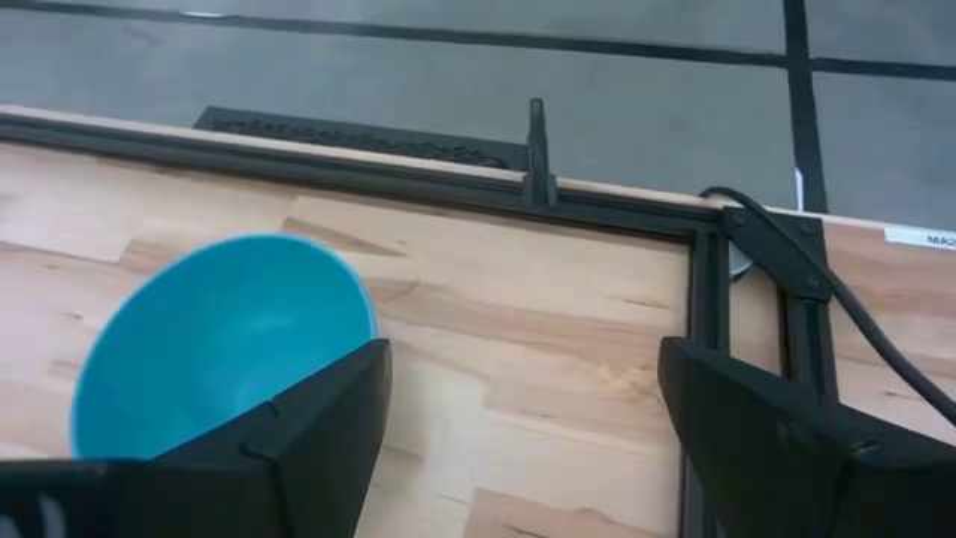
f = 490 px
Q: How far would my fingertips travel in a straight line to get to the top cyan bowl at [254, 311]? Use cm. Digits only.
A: 23.8
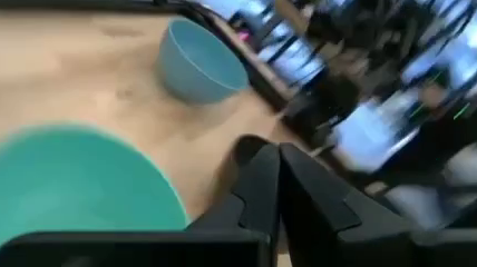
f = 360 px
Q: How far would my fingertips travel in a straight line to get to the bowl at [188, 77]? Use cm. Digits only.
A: 39.6
